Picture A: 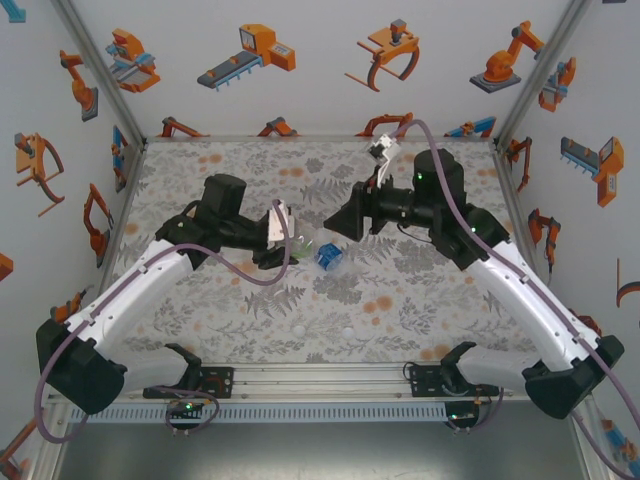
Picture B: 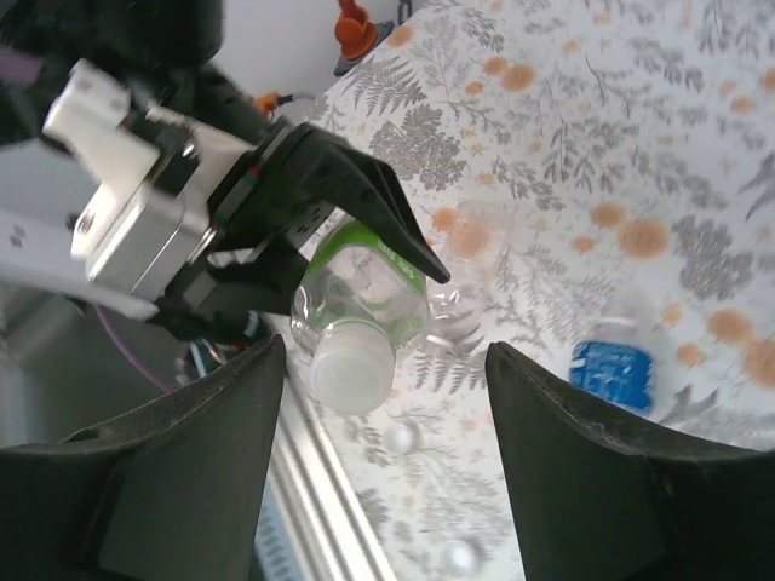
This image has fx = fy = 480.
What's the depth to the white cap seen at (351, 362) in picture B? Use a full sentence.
The estimated depth of the white cap seen at (351, 362) in picture B from the camera is 7.0 in.
